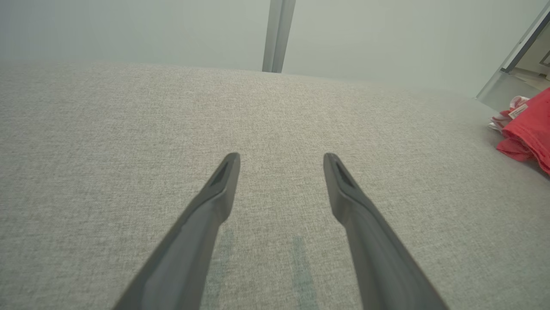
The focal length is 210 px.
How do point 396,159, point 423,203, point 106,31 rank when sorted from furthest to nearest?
point 106,31, point 396,159, point 423,203

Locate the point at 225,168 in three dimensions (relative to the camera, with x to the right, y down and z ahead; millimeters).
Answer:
(-22, 9, 93)

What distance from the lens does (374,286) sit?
56mm

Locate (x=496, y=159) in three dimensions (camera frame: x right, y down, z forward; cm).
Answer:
(30.2, 1.6, 27.0)

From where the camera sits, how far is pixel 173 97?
0.244m

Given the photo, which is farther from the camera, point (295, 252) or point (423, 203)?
point (423, 203)

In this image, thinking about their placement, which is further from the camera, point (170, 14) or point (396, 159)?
point (170, 14)

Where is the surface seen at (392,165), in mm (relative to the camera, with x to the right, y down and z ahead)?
(121, 18, 214)

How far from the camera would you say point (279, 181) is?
0.175 m

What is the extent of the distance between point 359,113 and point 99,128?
297 millimetres

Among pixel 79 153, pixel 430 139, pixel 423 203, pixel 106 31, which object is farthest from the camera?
pixel 106 31

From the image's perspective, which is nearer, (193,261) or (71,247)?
(193,261)

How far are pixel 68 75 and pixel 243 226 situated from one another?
0.303 m

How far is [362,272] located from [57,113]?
0.913 ft

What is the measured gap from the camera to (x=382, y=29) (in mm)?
667

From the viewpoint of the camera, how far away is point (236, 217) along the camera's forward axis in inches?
5.76

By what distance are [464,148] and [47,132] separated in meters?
0.465

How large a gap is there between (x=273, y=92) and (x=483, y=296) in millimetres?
287

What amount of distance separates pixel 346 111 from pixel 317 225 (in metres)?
0.183

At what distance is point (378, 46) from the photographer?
0.703 metres

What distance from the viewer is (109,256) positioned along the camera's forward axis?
0.379 ft

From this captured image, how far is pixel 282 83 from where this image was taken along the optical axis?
32.9 centimetres

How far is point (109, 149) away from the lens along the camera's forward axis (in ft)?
0.558
